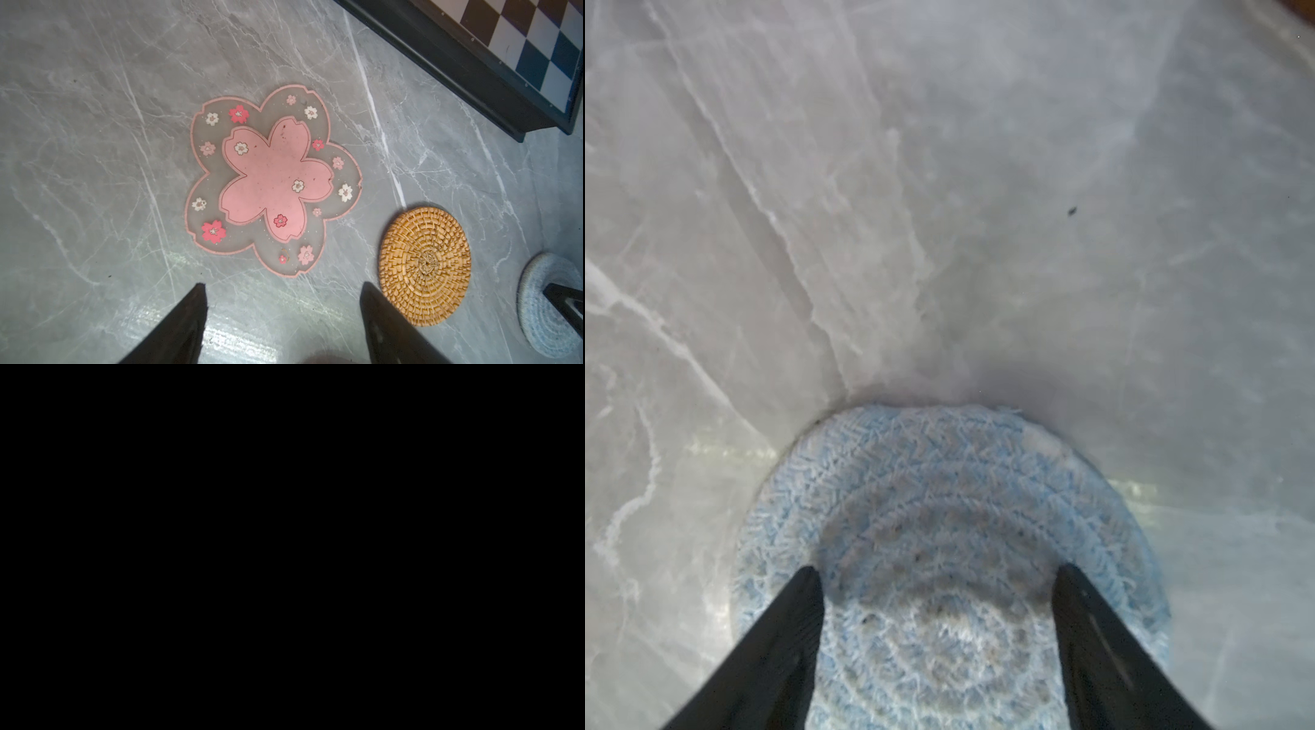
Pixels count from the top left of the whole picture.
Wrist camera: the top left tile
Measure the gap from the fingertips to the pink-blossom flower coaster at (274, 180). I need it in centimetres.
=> 9.5 centimetres
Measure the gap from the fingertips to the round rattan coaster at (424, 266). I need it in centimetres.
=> 17.6 centimetres
